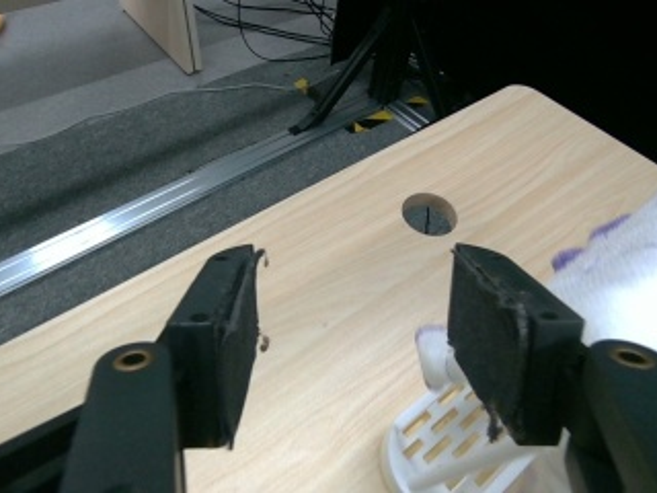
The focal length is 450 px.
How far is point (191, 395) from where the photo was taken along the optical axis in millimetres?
73

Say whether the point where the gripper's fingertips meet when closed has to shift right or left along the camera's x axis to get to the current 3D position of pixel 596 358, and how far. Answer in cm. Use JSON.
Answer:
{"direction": "right", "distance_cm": 3.1}

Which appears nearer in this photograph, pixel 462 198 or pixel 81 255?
pixel 462 198

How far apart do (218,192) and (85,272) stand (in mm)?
381

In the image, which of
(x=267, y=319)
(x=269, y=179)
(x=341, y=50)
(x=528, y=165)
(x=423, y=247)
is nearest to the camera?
(x=267, y=319)

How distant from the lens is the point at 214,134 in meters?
1.317

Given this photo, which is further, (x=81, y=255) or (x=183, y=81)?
(x=183, y=81)

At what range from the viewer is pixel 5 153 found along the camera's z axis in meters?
1.192

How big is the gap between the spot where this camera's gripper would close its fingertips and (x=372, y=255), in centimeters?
24.8

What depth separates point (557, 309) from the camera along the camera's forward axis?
0.074 m

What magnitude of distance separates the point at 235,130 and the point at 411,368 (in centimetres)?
117.0

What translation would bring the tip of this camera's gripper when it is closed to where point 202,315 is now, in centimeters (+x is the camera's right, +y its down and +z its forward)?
(-2.9, 0.5, -3.9)

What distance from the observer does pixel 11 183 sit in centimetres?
113.0

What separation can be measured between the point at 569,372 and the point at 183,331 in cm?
6.2

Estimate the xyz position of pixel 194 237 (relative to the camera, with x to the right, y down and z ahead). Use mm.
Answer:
(-334, -23, 1097)

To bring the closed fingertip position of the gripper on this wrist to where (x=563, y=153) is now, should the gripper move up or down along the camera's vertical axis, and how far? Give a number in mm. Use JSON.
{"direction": "up", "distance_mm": 101}

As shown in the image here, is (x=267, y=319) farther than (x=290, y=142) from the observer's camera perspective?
No

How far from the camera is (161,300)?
1.040 feet

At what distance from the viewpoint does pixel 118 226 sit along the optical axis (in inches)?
42.12

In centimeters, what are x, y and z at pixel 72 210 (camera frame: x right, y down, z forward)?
(-64.5, -9.1, 110.2)

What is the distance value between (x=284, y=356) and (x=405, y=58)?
4.200 ft

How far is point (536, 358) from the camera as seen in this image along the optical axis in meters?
0.072

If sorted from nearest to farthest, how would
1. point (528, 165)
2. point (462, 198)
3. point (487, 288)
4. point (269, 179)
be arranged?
point (487, 288)
point (462, 198)
point (528, 165)
point (269, 179)

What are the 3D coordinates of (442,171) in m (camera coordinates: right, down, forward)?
(0.109, -0.071, 0.426)

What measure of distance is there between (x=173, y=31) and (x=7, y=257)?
2.820ft

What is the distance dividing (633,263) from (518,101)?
0.424 metres

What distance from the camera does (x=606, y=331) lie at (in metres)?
0.106
